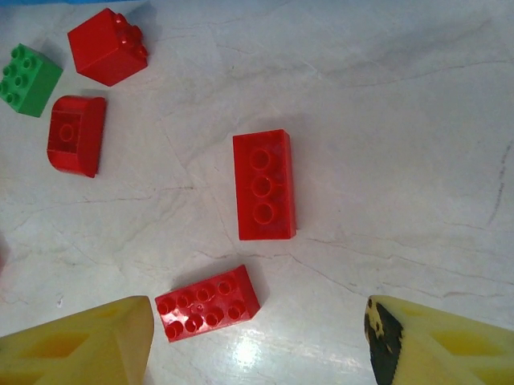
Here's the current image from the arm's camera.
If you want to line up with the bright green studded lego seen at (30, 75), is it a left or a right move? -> Left.
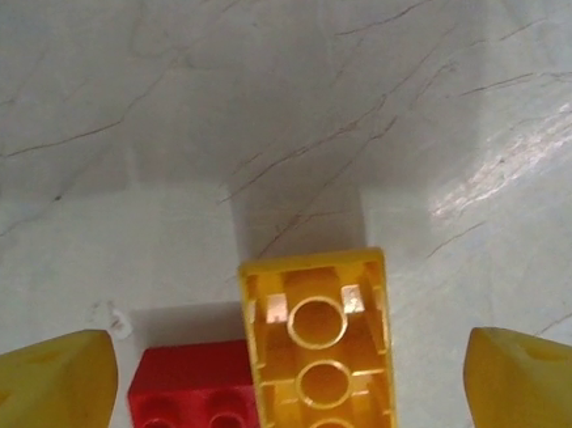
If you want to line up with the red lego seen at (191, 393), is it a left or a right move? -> Left.
